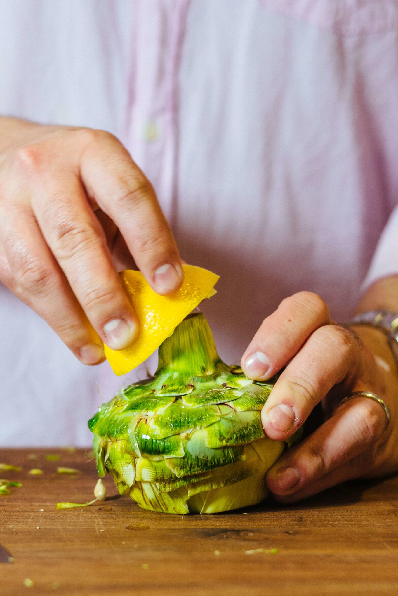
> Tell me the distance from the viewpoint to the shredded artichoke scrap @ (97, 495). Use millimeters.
About 394 millimeters
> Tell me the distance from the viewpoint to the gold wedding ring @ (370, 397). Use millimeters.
About 404 millimeters
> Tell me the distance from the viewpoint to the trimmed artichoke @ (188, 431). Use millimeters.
About 354 millimeters
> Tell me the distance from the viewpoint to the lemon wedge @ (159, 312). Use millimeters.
About 379 millimeters
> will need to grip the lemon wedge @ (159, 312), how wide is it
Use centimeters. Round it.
About 3 centimeters
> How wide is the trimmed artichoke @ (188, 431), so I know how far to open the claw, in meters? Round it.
About 0.09 meters
